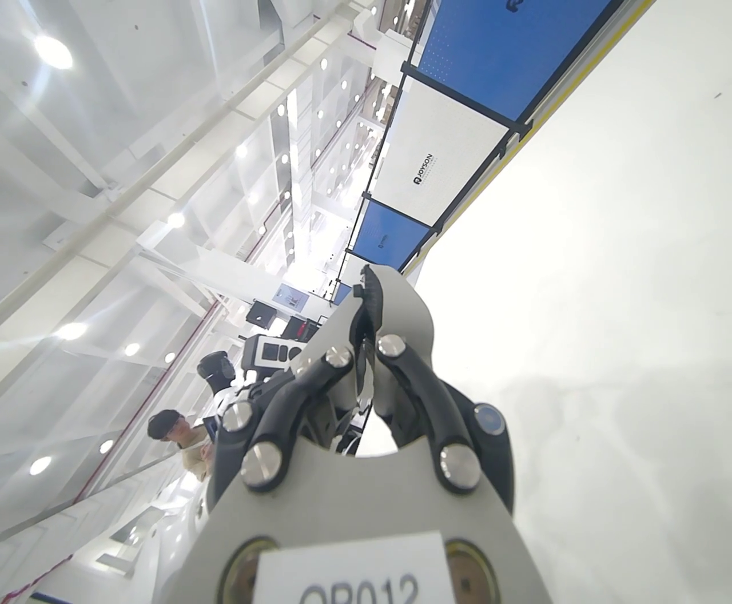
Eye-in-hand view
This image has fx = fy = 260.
In this picture, how far from the camera is pixel [394, 139]?
=> Approx. 212 centimeters
From the camera, how far is pixel [489, 44]?
=> Approx. 159 centimeters
pixel [262, 52] or pixel [174, 88] nearer to camera
=> Pixel [174, 88]
